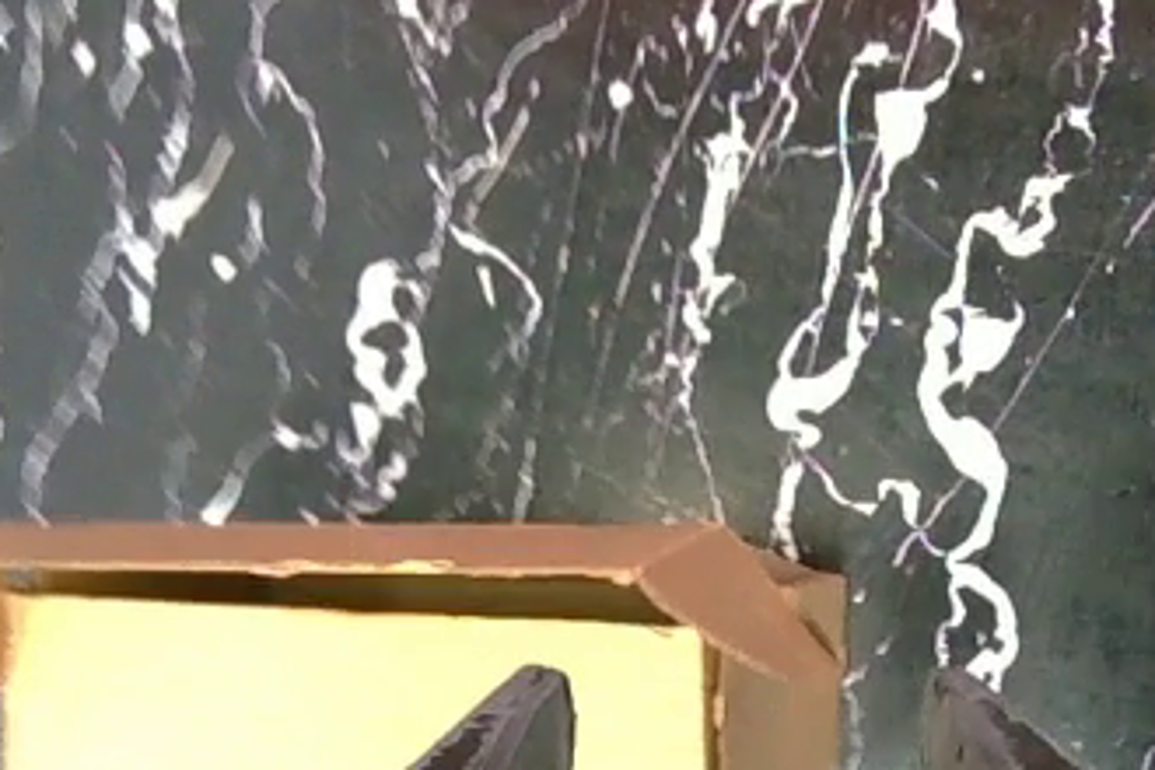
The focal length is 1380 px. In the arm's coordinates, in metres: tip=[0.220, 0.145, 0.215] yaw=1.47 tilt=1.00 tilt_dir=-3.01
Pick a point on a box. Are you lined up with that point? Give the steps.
Box: pixel (243, 673)
Where the gripper would land if it went straight down: (1029, 678)
Error right in the image: about -0.152 m
Error up in the image: about 0.002 m
Image right, in the arm's axes = (cos(yaw), sin(yaw)) = (cos(1.47), sin(1.47)) = (0.101, 0.995)
Image up, in the arm's axes = (-sin(yaw), cos(yaw)) = (-0.995, 0.101)
Move = error right * image right + error up * image up = -0.152 * (0.101, 0.995) + 0.002 * (-0.995, 0.101) = (-0.017, -0.151) m
Target = tip + move = (0.220, 0.145) + (-0.017, -0.151) = (0.203, -0.006) m
Distance to move = sqrt((-0.017)^2 + (-0.151)^2) = 0.152 m
Lined up (within 0.02 m)? 0.152 >= 0.02, so no
